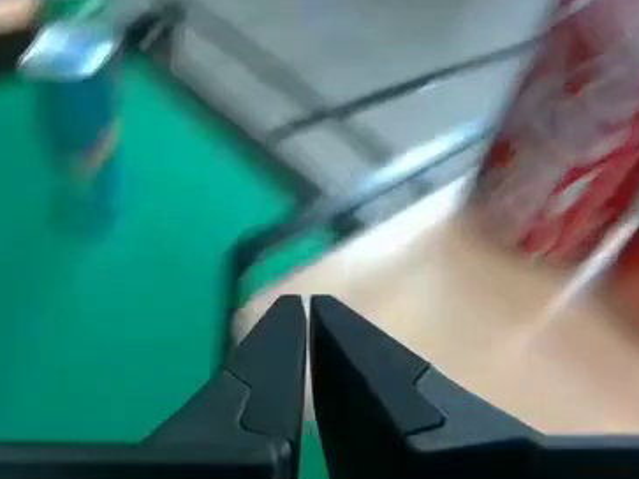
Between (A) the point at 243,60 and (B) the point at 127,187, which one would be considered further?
(A) the point at 243,60

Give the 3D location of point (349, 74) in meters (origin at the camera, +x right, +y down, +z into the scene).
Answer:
(0.115, -0.657, 2.296)

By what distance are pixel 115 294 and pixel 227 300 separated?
20.6 cm

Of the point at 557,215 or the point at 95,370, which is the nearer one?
the point at 557,215

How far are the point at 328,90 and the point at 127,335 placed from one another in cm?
193.2

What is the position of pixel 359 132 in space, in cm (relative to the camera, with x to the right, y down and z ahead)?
(13.6, -37.2, 202.0)

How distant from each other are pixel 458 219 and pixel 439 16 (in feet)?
9.202

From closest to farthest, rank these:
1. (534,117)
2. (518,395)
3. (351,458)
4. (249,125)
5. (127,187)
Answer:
(351,458)
(518,395)
(534,117)
(127,187)
(249,125)

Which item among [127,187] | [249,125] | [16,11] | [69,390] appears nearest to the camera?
[69,390]

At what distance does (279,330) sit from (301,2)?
2816 mm

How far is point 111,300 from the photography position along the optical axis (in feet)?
1.248

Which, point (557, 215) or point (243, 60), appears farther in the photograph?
point (243, 60)

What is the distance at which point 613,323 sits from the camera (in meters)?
0.247

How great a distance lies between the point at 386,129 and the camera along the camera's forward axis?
2.066m

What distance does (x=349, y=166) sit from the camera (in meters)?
1.881

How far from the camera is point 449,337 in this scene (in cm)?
22.6

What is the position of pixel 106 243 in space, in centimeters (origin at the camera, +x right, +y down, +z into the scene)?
(-15.8, 0.3, 41.3)

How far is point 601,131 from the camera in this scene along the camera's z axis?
0.713 ft

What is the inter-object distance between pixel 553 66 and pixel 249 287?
14.1 centimetres

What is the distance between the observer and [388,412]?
0.216 ft

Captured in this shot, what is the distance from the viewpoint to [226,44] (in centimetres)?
228.6

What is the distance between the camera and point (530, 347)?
23.1cm

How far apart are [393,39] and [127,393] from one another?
2472 mm
